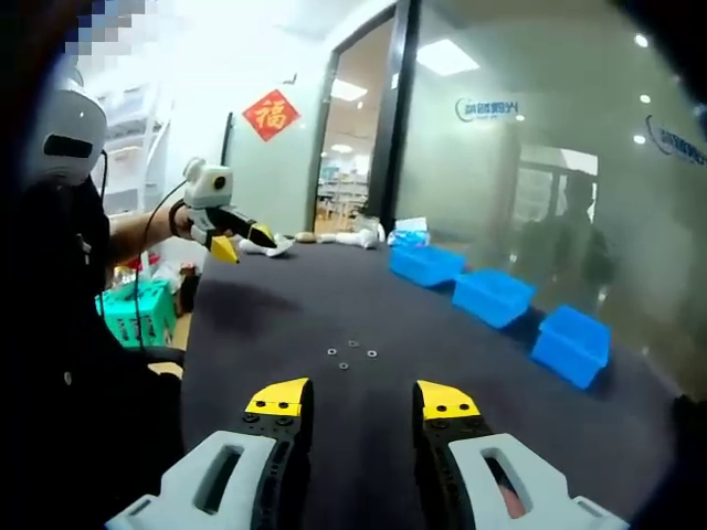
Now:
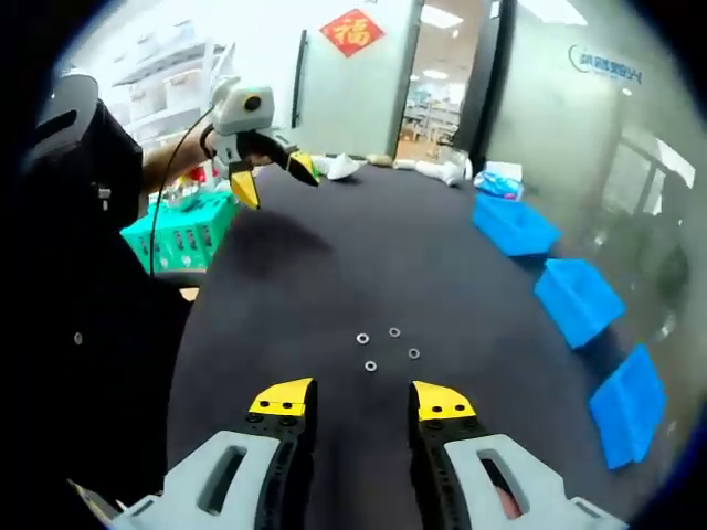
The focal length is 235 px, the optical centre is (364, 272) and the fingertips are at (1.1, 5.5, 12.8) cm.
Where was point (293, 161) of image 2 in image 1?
[254, 231]
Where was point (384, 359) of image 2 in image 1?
[352, 360]
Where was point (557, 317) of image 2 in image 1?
[477, 312]
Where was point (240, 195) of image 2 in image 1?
[220, 255]
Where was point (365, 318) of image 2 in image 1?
[330, 339]
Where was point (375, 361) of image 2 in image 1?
[346, 362]
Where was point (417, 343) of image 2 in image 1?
[373, 347]
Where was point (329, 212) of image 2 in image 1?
[278, 278]
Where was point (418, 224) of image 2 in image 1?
[349, 279]
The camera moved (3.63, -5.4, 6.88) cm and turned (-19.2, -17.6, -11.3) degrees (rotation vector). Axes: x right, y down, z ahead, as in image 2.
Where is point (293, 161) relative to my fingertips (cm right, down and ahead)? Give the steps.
Match in image 1: (254, 231)
Lens distortion: too large to triangulate
Depth: about 25.3 cm
Right of the camera: about -8.7 cm
Down from the camera: about -13.5 cm
From the fingertips = (right, down, depth) - fingertips = (-8.7, -13.5, 25.3) - (1.1, 5.5, 12.8) = (-9.8, -19.0, 12.5) cm
Would the fingertips close on that exact spot? no
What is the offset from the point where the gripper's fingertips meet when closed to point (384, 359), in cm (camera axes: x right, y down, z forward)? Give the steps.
Match in image 1: (352, 360)
Lens distortion: small
With the camera's turn undone = (352, 360) rotated by (19.2, 17.6, 11.3) degrees = (415, 282)
Parallax in y = 282 - 359 = -77 px
Pixels from centre = 282 - 272 = 10 px
Depth = (focal length * move down - pixels from centre * move ahead) / parallax = (235 * (-5.4) - 10 * 6.88) / (-77) = (-1269 - 68.8) / (-77) = -1337.8 / (-77) = 17.4 cm
Right of the camera: about 1.6 cm
Down from the camera: about 6.8 cm
From the fingertips = (right, down, depth) - fingertips = (1.6, 6.8, 17.4) - (1.1, 5.5, 12.8) = (0.5, 1.3, 4.6) cm
Would the fingertips close on that exact spot? no
